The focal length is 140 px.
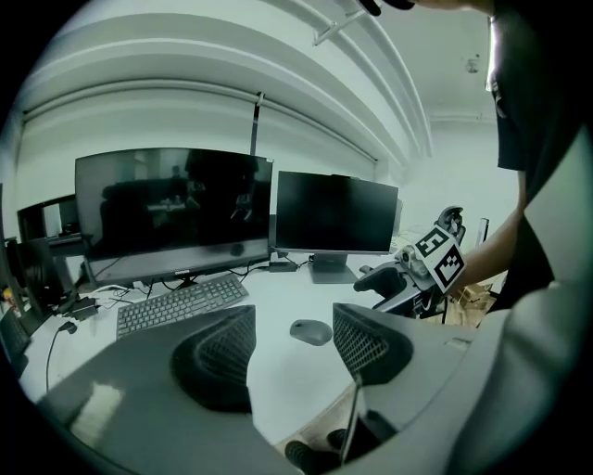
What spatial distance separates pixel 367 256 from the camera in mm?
874

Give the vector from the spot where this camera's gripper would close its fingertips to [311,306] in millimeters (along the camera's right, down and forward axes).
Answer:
(44, 179, 324)

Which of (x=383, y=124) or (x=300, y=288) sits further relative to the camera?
(x=383, y=124)

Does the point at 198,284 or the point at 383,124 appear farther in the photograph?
the point at 383,124

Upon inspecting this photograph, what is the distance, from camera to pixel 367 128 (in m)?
1.133

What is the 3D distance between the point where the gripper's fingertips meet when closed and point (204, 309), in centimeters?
38.9

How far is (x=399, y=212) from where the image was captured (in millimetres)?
1095

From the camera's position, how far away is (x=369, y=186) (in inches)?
20.98

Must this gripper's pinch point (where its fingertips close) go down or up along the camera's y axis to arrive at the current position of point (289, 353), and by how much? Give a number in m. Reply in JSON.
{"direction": "down", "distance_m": 0.218}

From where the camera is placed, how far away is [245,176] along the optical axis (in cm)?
40.9

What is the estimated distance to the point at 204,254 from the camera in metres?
0.392

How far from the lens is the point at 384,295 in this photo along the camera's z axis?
262 mm

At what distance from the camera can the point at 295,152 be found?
0.967 metres

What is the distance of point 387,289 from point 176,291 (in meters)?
0.596

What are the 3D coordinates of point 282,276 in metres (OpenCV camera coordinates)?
(-0.062, 0.176, 0.610)

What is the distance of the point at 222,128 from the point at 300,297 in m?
0.970

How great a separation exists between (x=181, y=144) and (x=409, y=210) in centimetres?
318.3

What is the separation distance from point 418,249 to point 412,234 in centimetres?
219.7

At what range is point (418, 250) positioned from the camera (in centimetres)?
19.5

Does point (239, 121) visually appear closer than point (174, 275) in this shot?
No

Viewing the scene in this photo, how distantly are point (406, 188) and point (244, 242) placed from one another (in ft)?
9.664

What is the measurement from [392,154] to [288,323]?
2.446 meters

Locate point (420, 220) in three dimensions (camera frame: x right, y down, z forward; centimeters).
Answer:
(226.8, -29.9, 205.7)

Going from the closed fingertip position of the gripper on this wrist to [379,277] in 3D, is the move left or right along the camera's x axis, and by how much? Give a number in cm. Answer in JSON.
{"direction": "right", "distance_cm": 16.6}

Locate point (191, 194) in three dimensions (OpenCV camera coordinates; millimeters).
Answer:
(-290, -117, 326)

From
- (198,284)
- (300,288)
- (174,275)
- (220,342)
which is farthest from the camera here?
(300,288)

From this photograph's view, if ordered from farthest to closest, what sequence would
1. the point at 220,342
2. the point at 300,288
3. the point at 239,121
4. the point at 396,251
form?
the point at 396,251 > the point at 239,121 > the point at 300,288 > the point at 220,342
